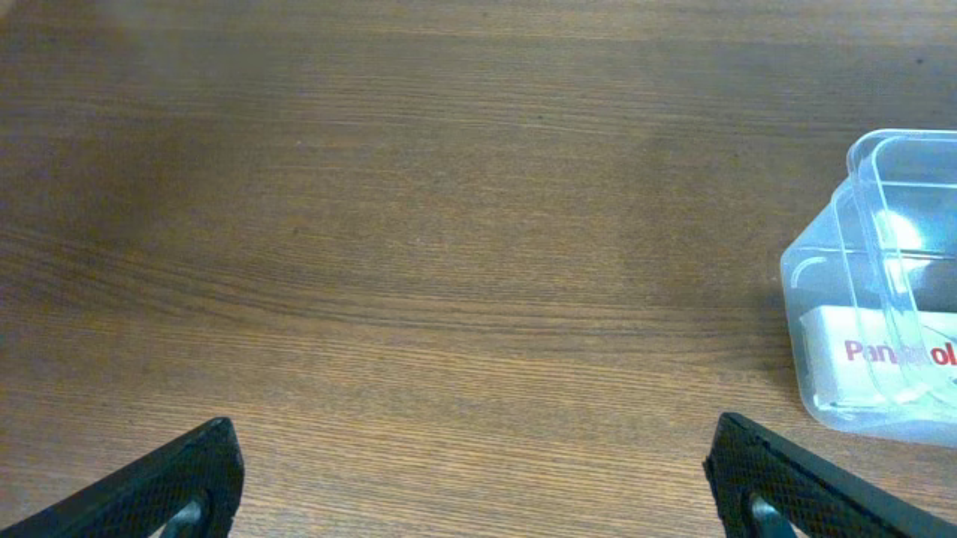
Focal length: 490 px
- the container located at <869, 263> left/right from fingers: Right by 17.2 centimetres
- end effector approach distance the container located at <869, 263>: 12.1 centimetres
